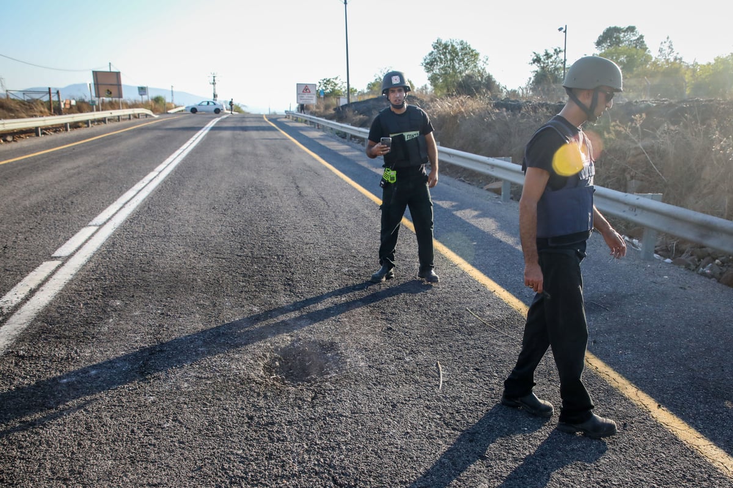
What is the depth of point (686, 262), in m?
5.867
